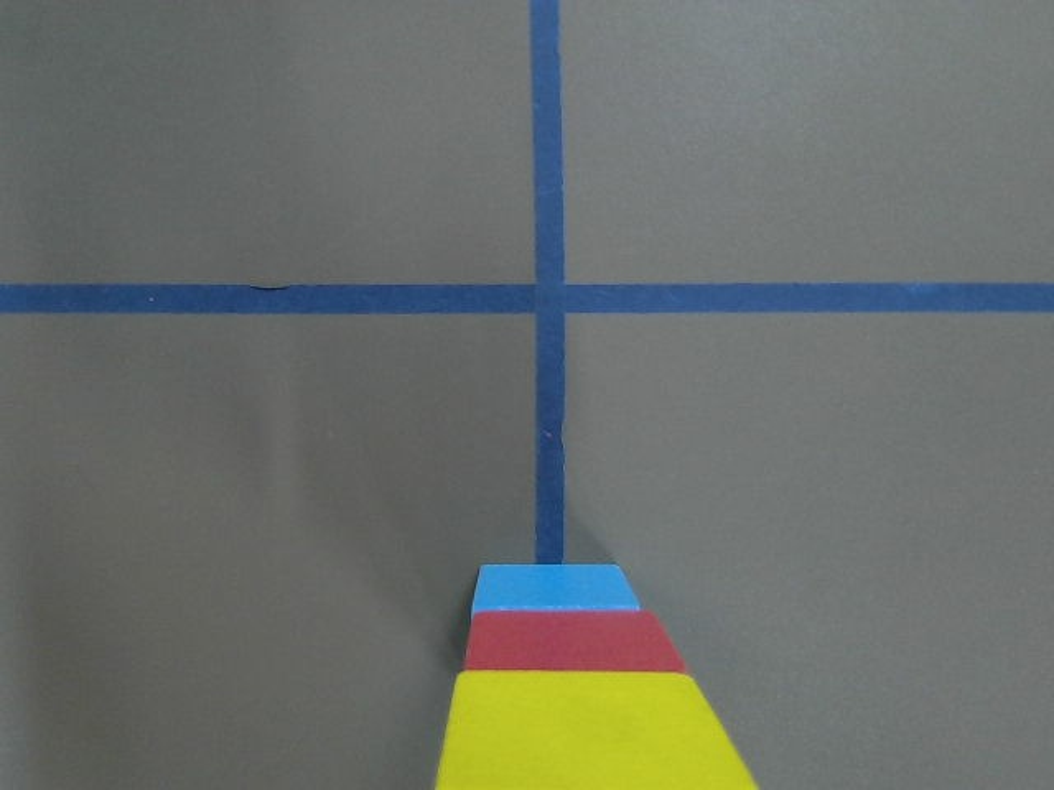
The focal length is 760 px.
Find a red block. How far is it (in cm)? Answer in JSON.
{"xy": [506, 641], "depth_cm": 18.6}
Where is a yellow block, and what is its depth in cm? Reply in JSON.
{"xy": [524, 731], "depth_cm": 14.4}
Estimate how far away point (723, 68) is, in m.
0.26
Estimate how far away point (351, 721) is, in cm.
26.7
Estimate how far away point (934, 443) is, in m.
0.26
